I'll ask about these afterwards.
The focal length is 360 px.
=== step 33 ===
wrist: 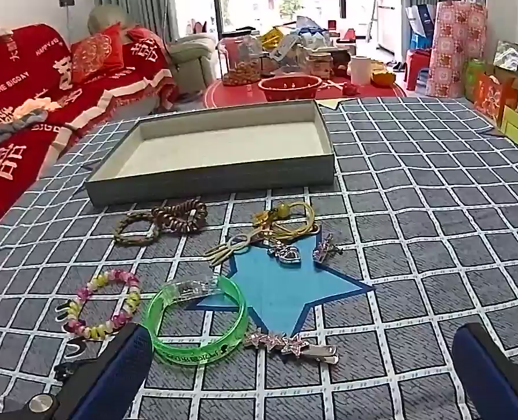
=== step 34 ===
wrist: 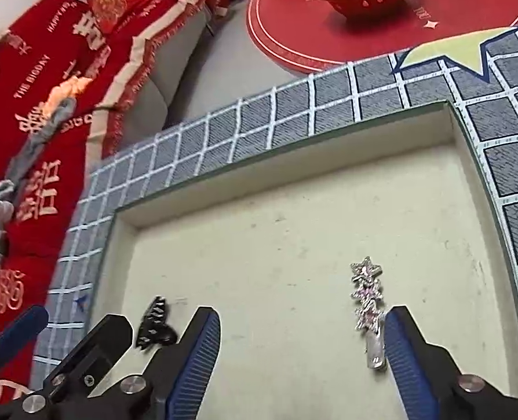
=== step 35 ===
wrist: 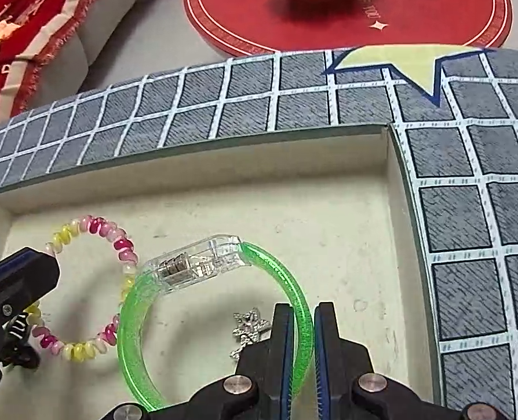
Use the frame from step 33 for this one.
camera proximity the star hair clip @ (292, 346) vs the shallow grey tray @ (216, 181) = star hair clip
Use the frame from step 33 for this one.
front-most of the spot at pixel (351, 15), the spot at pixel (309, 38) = spot at pixel (309, 38)
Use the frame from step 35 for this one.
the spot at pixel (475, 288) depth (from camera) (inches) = 5.5
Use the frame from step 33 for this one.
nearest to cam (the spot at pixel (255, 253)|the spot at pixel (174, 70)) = spot at pixel (255, 253)
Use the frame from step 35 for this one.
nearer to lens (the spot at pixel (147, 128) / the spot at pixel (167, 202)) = spot at pixel (167, 202)
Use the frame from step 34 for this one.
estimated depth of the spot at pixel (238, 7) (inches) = 84.0
